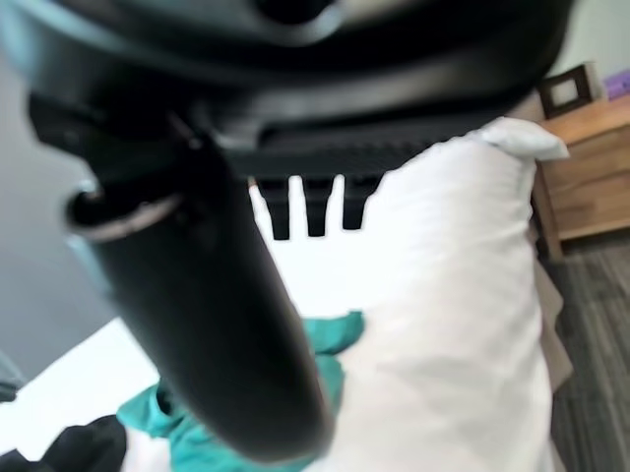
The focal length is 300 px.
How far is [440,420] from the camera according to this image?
223 millimetres

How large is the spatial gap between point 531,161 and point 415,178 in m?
0.391

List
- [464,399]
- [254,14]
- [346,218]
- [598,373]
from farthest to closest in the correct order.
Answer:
1. [598,373]
2. [464,399]
3. [346,218]
4. [254,14]

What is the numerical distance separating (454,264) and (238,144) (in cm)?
38.3

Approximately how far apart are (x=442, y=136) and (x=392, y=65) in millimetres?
20

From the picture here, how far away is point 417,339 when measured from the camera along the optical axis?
288 millimetres

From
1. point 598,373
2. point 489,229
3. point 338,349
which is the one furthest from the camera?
point 598,373

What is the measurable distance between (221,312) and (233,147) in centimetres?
3.5

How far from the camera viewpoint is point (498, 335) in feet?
0.981

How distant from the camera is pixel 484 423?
0.738ft

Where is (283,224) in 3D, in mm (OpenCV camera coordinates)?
(-17, -13, 165)

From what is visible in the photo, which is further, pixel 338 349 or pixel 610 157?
pixel 610 157

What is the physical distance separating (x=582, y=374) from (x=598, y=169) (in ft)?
2.250

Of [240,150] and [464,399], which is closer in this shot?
[240,150]

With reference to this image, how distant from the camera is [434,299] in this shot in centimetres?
33.3

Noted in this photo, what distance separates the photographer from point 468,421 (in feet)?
0.734

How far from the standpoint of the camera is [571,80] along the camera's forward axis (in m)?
1.180

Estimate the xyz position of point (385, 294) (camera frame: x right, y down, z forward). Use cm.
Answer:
(9.1, 5.9, 37.0)

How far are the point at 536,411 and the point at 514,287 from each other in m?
0.163

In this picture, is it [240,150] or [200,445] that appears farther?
[200,445]

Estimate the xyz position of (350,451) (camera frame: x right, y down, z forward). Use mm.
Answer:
(27, 148, 215)

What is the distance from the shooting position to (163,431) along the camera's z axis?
26.4 cm

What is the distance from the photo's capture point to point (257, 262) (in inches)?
2.70
